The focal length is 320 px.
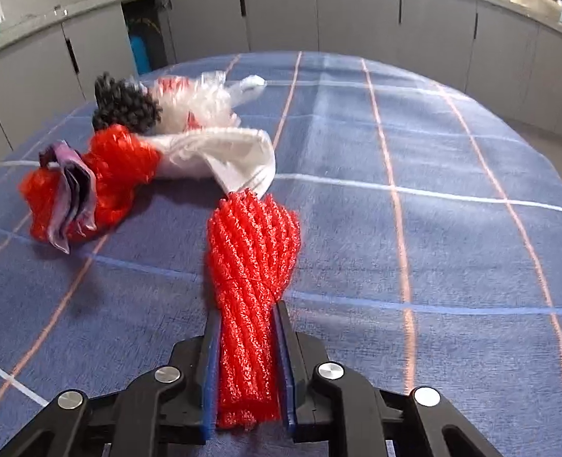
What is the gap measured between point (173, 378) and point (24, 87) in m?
1.116

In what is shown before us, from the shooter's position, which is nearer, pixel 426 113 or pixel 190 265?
pixel 190 265

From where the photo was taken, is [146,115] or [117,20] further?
[117,20]

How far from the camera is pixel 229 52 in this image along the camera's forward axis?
5.219 feet

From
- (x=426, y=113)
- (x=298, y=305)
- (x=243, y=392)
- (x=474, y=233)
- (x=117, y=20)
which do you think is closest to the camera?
(x=243, y=392)

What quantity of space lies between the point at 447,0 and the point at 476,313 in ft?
5.709

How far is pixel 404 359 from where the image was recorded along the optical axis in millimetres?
123

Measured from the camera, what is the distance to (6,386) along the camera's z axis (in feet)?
0.327

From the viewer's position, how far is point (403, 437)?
0.063m

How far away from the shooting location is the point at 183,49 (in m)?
1.597

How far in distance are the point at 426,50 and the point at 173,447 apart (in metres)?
1.837

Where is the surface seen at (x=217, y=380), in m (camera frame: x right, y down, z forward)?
(-0.018, 0.045, 0.085)

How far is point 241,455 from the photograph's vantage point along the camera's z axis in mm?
95

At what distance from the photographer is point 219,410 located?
0.096 meters

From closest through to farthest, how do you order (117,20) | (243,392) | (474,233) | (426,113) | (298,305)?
(243,392)
(298,305)
(474,233)
(426,113)
(117,20)

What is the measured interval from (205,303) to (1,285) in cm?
14.4

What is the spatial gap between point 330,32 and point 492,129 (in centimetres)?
148.2

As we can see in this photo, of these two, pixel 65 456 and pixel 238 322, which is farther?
pixel 238 322

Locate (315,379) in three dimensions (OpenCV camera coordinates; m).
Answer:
(0.010, 0.039, 0.076)

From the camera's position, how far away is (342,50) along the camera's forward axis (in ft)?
4.898

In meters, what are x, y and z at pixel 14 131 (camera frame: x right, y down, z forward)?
(-0.817, -0.313, 0.704)

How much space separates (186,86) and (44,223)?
0.141 metres

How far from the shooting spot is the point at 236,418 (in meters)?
0.096
